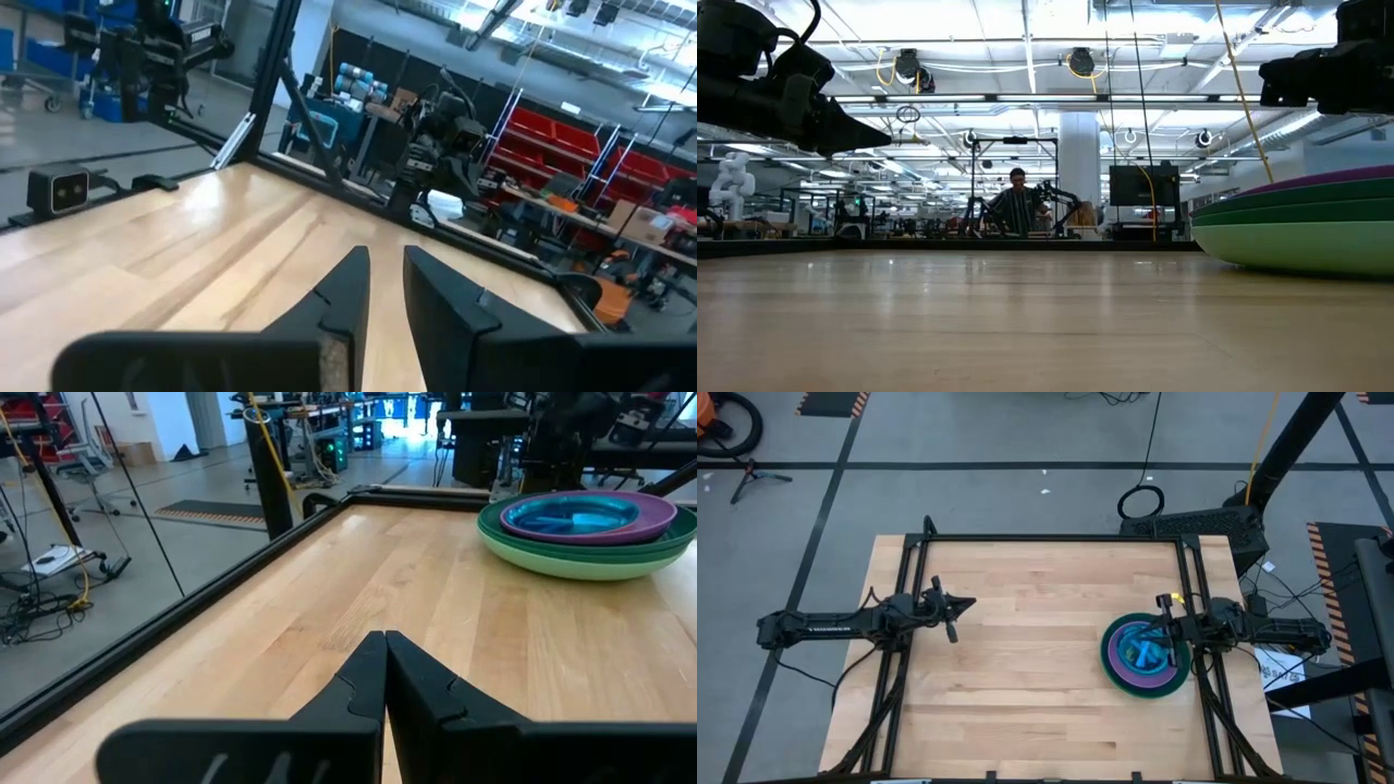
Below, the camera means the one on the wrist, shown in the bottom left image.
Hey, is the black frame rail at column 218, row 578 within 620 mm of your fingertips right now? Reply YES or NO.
YES.
